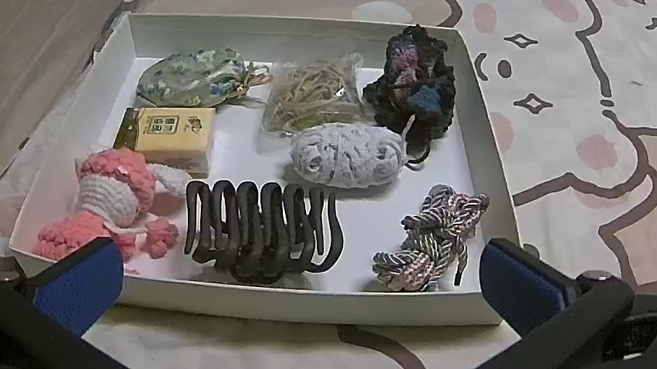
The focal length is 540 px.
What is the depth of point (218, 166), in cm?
41.5
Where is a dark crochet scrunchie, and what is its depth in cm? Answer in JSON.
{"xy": [414, 85], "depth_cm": 41.6}
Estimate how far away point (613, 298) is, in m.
0.08
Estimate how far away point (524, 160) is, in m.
0.42
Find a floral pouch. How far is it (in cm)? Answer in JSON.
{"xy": [193, 77], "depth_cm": 43.5}
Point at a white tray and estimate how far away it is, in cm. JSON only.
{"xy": [476, 112], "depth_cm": 41.8}
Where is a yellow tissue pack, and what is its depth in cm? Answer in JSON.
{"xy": [168, 130], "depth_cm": 40.0}
